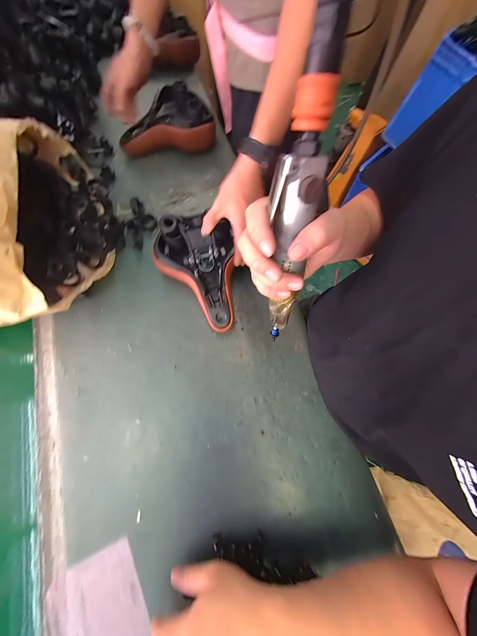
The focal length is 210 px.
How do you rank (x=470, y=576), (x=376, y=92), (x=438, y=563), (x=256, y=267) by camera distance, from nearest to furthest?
(x=256, y=267) < (x=470, y=576) < (x=438, y=563) < (x=376, y=92)

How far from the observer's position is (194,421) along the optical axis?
38.2cm

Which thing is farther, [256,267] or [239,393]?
[239,393]

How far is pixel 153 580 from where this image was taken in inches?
12.17

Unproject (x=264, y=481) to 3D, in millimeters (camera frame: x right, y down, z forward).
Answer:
(44, 275, 356)

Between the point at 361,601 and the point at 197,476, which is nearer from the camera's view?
the point at 361,601

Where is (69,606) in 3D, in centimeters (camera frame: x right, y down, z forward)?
(-24.5, 41.9, 30.7)

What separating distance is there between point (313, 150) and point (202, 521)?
50.0 centimetres

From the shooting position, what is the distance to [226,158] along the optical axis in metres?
0.57

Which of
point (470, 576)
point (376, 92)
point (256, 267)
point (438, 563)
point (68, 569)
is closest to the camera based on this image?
point (256, 267)

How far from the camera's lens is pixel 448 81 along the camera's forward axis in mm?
694

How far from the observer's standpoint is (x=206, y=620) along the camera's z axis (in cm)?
23.3

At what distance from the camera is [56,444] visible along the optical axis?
1.212 feet

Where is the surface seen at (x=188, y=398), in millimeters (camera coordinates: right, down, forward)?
(-92, 149, 391)

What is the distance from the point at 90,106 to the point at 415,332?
0.93m

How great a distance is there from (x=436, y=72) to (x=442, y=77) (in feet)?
0.10

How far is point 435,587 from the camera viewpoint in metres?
0.25

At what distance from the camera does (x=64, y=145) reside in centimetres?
45.4

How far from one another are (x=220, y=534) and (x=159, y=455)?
15.2 cm

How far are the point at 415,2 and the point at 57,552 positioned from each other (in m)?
2.59

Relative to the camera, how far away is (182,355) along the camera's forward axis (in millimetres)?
415

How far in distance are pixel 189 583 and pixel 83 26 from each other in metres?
1.40
